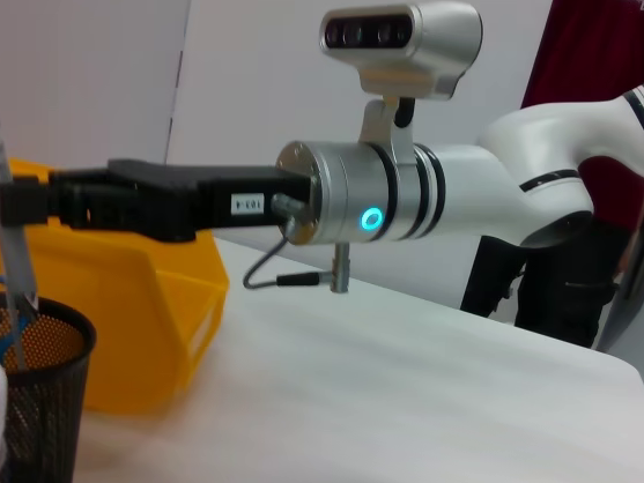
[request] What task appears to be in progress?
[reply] Placing a slender object into a mesh holder
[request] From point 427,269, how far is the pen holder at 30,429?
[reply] ~24.3 inches
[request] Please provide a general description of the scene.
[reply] A white and silver robotic arm with a black gripper extends over a white table and holds a slender grey object by a black mesh container. A yellow container stands behind the gripper. Pale walls and dark red fabric are visible in the background.
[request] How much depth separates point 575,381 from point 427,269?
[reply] ~6.8 inches
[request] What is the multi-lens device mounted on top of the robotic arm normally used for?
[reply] It is normally used to capture images of the surroundings.
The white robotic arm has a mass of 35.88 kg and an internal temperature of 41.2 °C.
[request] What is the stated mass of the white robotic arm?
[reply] 35.88 kg
